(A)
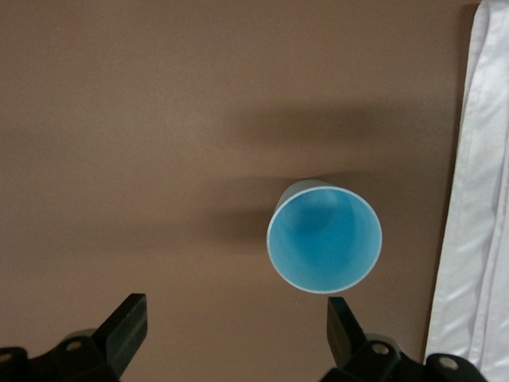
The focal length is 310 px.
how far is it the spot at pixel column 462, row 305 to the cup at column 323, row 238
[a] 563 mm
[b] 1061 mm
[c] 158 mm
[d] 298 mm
[c]
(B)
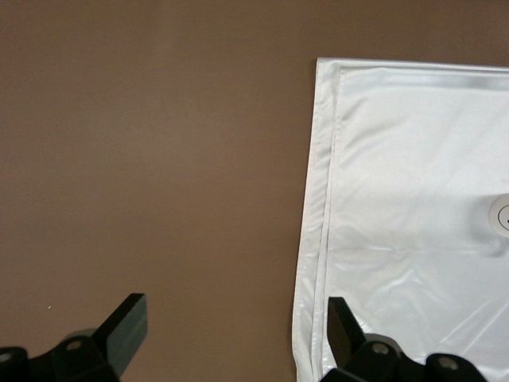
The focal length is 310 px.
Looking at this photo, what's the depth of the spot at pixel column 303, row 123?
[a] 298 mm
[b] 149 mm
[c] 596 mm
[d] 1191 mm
[c]
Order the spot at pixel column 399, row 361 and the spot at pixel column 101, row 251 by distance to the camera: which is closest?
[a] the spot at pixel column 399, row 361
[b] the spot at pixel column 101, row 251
[a]
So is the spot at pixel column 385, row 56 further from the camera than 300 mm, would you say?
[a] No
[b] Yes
[b]
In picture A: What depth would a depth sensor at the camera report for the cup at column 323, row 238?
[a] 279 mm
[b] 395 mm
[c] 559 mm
[a]
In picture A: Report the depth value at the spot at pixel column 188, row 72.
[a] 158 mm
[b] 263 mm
[b]
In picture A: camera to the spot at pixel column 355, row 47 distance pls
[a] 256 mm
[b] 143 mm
[a]
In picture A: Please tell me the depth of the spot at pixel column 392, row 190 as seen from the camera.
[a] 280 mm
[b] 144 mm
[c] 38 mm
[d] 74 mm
[a]
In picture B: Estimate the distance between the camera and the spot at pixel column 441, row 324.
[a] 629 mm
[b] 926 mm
[a]
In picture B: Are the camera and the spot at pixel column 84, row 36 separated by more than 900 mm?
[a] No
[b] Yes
[a]
